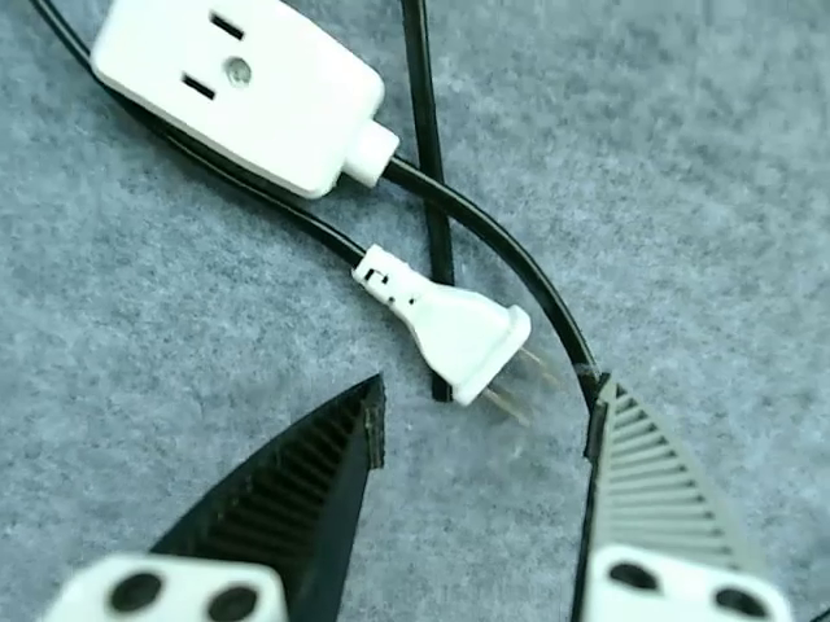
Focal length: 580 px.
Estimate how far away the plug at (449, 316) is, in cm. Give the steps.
Actual size ≈ 3.8 cm
Edge pixels: (379, 246), (501, 368)
Apparent size = √((501 − 379)² + (368 − 246)²) = 173 px
Distance from the camera = focal length × actual size / apparent size = 580 × 3.8 / 173 = 12.7 cm
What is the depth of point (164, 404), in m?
0.148
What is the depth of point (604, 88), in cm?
12.4
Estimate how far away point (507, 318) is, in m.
0.129
